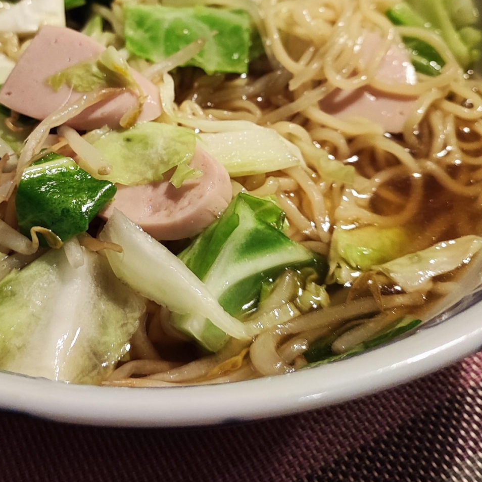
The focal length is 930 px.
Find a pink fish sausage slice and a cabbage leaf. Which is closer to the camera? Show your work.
Pink fish sausage slice: pixel (60, 58), depth ≈ 23.2 cm
Cabbage leaf: pixel (52, 320), depth ≈ 19.6 cm
Comparison: 19.6 < 23.2
Answer: cabbage leaf
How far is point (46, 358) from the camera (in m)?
0.191
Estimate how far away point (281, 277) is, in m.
0.214
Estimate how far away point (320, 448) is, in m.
0.202
